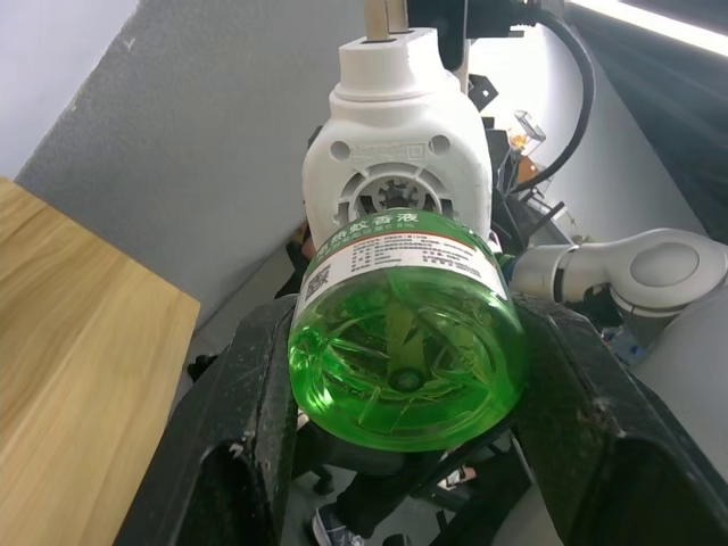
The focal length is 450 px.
range the bottle located at (404,347) to the surface at (721,404): 21 centimetres
the bottle located at (404,347) range from camera: 8 centimetres
Euclidean distance the surface at (296,349) to the heater located at (395,159): 6 centimetres
camera range to the heater located at (395,159): 11 centimetres
